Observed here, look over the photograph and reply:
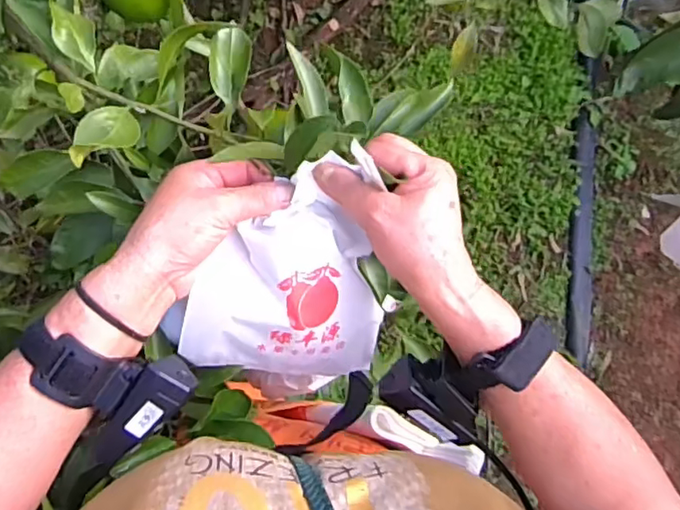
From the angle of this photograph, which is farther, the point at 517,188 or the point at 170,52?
the point at 517,188

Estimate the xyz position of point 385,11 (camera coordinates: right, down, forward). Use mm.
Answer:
(116, -622, 1549)

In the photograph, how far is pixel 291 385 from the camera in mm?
562

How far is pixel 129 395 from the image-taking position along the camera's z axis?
0.361m

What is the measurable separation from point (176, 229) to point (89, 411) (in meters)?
0.127

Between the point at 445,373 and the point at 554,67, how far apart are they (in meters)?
1.401

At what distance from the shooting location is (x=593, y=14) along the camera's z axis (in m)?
0.601

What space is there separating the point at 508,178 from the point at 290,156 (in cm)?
124.1

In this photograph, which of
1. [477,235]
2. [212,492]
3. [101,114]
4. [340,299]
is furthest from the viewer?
[477,235]

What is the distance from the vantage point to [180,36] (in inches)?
15.02

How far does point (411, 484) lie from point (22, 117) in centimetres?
33.8

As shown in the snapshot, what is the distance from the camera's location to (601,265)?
1519 mm

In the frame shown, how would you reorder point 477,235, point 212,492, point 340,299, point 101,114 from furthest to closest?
1. point 477,235
2. point 340,299
3. point 101,114
4. point 212,492

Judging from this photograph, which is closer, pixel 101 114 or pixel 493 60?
pixel 101 114

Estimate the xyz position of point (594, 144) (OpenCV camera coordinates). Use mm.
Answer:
(640, -279, 1559)

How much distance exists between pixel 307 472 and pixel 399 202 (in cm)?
16.7

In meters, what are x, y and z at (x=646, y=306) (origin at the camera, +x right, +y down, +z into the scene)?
(0.738, 0.124, 1.502)

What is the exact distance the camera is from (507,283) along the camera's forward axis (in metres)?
1.470

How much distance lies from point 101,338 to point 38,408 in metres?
0.052

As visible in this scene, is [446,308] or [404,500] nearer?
[404,500]

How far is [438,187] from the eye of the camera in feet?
1.199

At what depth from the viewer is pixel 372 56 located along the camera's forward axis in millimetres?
1522

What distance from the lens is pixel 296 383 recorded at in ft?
1.843
